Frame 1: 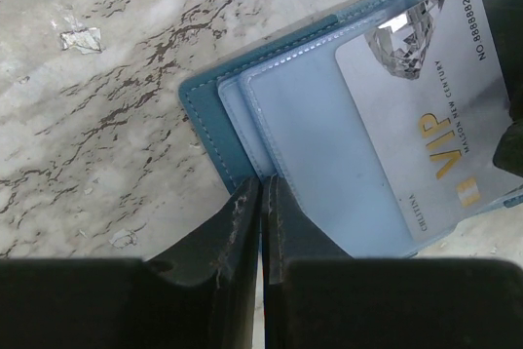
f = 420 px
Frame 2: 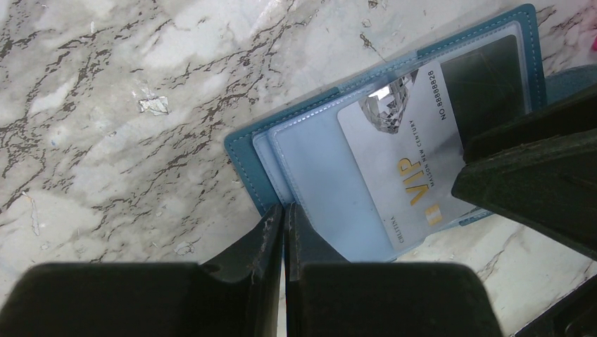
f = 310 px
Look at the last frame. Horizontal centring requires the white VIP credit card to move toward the left.
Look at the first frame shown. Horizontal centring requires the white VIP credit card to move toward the left.
